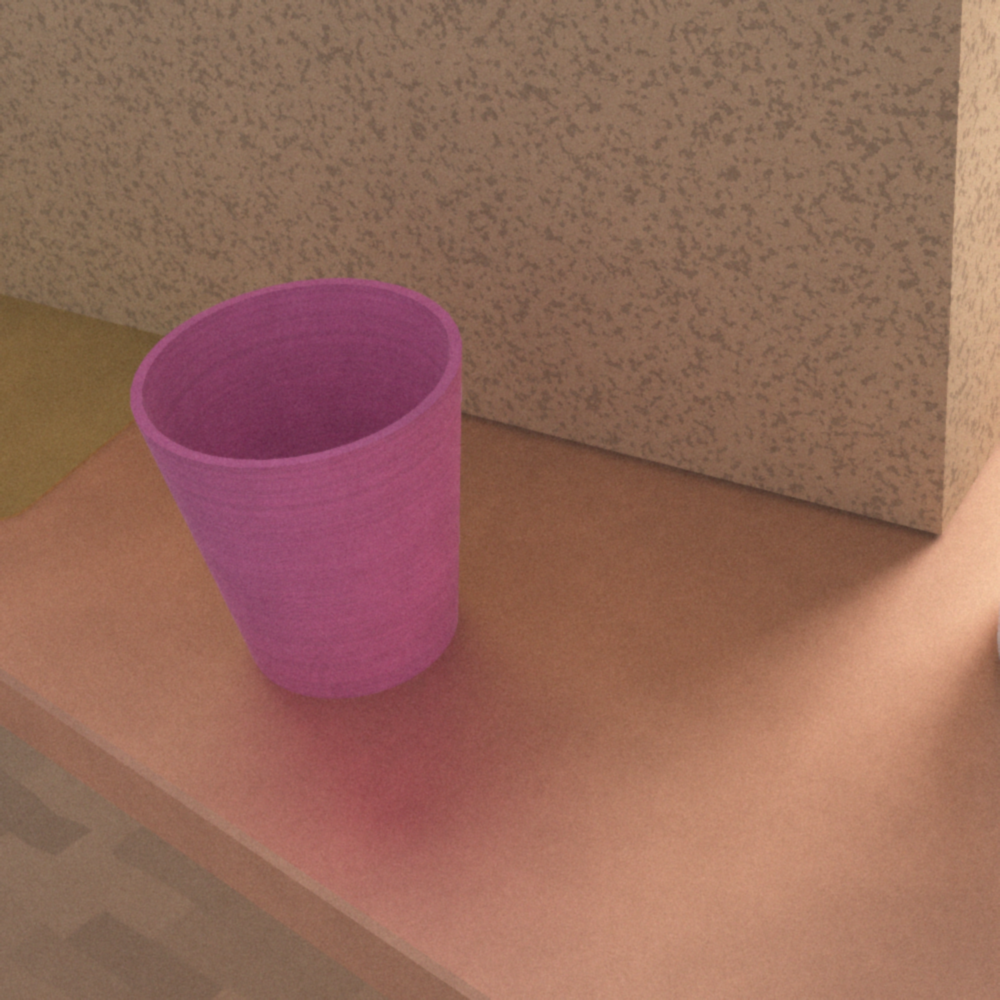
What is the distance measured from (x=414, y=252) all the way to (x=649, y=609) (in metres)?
0.14

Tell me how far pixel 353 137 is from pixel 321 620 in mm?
157

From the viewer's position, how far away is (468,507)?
0.55 meters

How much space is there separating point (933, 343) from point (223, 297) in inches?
9.91

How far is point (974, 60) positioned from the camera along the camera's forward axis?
0.43 meters

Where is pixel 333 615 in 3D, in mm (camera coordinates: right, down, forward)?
(-42, 29, 462)

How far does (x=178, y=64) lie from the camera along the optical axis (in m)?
0.56

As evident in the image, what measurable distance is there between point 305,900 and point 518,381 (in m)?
0.19

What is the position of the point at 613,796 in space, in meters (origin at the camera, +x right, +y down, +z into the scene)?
(0.028, 0.073, 0.448)

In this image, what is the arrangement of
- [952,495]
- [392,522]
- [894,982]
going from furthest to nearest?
[952,495] > [392,522] > [894,982]

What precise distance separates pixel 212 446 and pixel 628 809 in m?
0.15

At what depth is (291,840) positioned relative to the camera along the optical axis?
0.45m

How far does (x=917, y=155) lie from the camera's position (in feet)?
1.45

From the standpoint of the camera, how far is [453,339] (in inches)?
18.03

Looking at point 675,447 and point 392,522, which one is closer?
point 392,522

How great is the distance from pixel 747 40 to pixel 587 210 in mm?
77

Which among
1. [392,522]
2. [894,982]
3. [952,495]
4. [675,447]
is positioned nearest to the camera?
[894,982]

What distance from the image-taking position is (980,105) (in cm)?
44.4

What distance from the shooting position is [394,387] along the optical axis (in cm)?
49.6

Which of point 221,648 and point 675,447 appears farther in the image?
point 675,447

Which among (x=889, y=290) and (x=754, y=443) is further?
(x=754, y=443)

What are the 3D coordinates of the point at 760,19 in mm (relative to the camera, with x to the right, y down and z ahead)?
(64, -117, 444)

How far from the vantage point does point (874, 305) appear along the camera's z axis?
0.47 metres
